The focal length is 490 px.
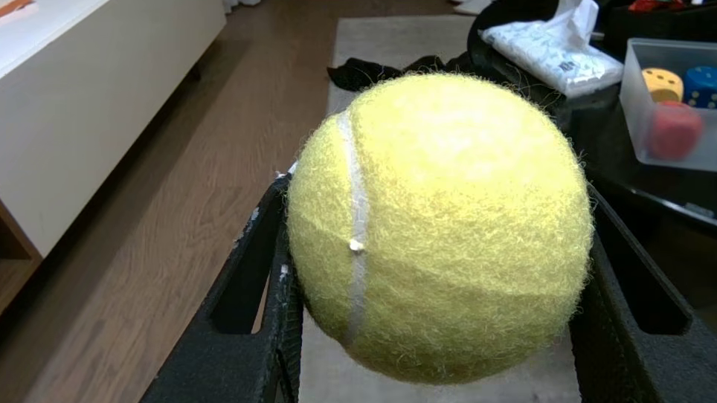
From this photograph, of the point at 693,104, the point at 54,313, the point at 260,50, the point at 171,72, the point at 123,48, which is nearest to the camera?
the point at 693,104

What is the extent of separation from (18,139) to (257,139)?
592 millimetres

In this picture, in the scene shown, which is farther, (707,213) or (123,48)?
(123,48)

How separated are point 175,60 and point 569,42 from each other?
1.091 m

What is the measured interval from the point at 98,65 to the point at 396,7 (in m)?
1.343

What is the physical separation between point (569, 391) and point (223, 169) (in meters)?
0.928

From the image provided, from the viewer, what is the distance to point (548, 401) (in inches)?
29.19

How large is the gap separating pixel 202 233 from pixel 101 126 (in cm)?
30.8

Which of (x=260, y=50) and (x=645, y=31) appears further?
(x=260, y=50)

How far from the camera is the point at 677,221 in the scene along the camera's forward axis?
0.470 m

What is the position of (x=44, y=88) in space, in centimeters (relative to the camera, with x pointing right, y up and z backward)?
(-56.3, 20.2, -90.4)

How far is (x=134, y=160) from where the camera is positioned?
1.303 m

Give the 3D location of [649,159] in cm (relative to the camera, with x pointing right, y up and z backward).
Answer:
(31.6, 4.6, -51.4)

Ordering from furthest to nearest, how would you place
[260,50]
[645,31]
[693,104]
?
[260,50] > [645,31] > [693,104]

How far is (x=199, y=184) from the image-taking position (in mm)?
1219

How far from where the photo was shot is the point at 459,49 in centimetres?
173.1

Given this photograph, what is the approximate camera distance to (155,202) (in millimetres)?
1172

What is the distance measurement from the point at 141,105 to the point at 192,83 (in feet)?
1.430

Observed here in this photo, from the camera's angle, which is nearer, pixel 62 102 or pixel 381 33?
pixel 62 102

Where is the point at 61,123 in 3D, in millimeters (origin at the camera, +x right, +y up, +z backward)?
(-561, 147, -948)

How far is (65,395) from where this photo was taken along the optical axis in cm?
81.9

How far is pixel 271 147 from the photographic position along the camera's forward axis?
4.342 ft

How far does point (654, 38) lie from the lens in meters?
0.637
